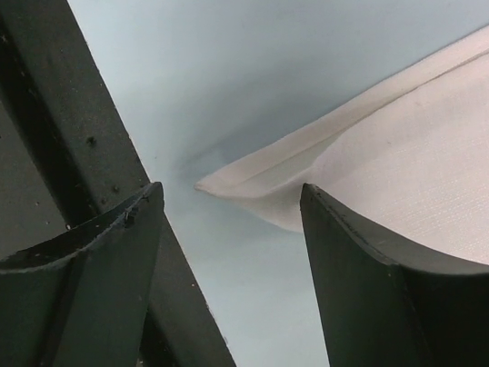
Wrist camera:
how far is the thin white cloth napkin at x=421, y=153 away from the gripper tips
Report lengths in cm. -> Estimated at 9.3 centimetres.
